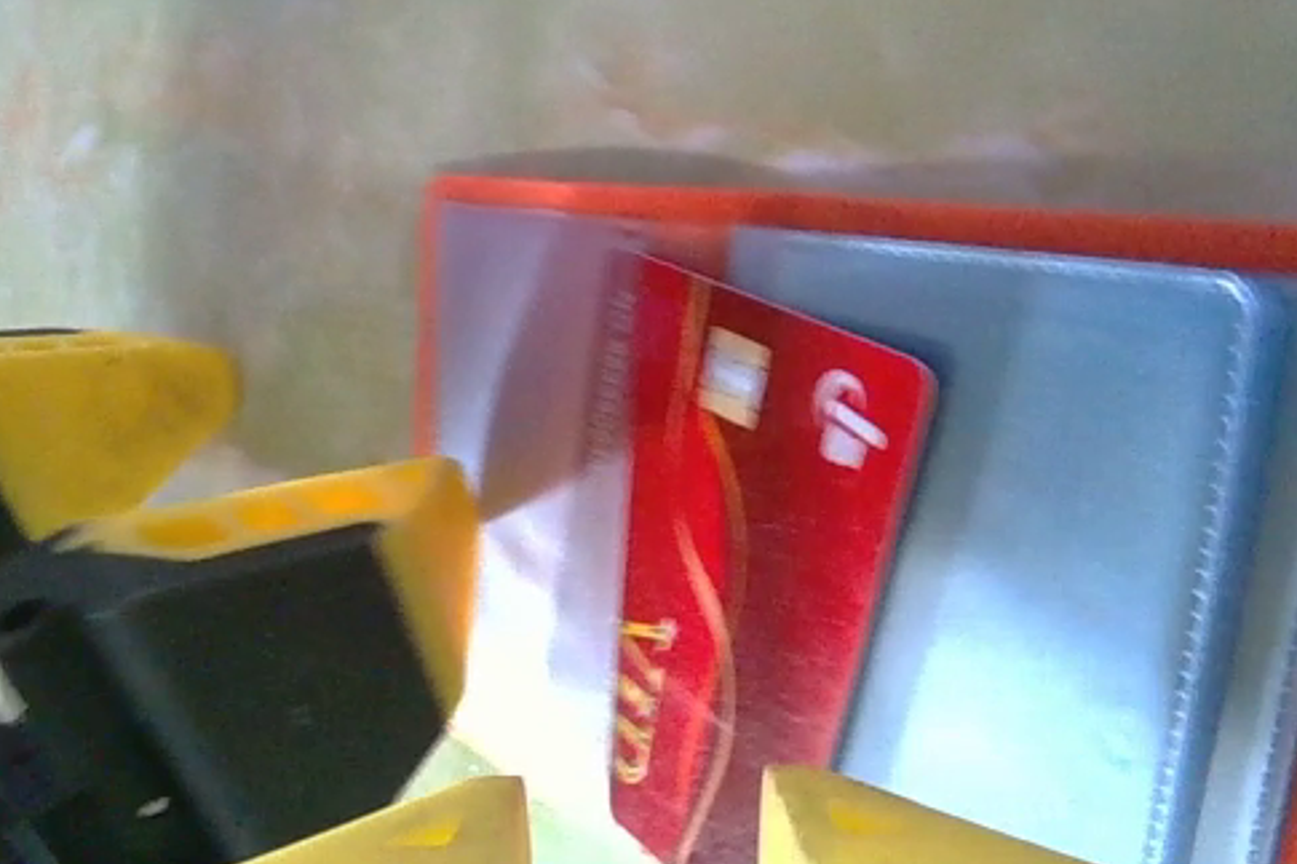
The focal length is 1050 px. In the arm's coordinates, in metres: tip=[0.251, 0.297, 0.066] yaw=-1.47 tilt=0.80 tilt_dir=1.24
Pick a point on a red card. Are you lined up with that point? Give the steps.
Red card: at (766, 544)
Where the gripper would land if it went straight down: (907, 670)
Gap right in the image: about -0.019 m
Gap up in the image: about 0.014 m
Image right, in the arm's axes = (cos(yaw), sin(yaw)) = (cos(-1.47), sin(-1.47)) = (0.101, -0.995)
Image up, in the arm's axes = (-sin(yaw), cos(yaw)) = (0.995, 0.101)
Move = gap right * image right + gap up * image up = -0.019 * (0.101, -0.995) + 0.014 * (0.995, 0.101) = (0.012, 0.020) m
Goal = tip + move = (0.251, 0.297) + (0.012, 0.020) = (0.263, 0.317) m
Length of the move = sqrt(0.012^2 + 0.020^2) = 0.023 m
Lined up (within 0.02 m)? 0.023 >= 0.02, so no
